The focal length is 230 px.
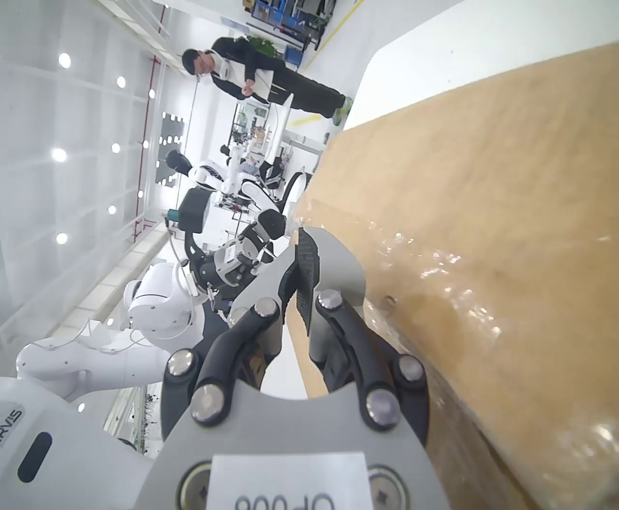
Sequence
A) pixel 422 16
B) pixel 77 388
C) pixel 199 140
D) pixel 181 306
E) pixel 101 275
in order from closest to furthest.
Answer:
pixel 181 306 → pixel 77 388 → pixel 422 16 → pixel 101 275 → pixel 199 140

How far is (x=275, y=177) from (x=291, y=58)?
9.957ft

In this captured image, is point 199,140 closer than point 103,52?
No

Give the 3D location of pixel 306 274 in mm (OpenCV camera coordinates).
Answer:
(1, 15, 109)

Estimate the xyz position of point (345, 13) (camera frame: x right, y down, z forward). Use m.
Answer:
(0.565, -3.161, 3.036)

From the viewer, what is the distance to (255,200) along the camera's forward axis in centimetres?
209.7

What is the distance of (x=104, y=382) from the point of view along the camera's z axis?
1.436 ft

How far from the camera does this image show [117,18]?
160.43 inches

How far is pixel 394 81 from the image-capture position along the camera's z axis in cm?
47.2

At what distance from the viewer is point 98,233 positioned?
495.1 centimetres

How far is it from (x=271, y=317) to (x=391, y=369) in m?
0.042

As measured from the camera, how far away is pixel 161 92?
18.910 feet

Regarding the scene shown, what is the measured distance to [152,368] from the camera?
463 millimetres

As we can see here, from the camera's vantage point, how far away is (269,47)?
4.737 m

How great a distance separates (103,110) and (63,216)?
226.8cm

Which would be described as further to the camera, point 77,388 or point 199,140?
point 199,140

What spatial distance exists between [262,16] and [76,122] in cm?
391.0

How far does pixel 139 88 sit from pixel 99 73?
1215 mm

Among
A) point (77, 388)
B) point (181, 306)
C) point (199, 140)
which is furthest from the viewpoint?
point (199, 140)

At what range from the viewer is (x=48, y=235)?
148.40 inches

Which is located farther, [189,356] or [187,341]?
[187,341]

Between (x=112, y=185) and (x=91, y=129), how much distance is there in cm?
128.9

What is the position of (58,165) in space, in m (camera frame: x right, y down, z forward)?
(-4.278, -1.339, 3.754)
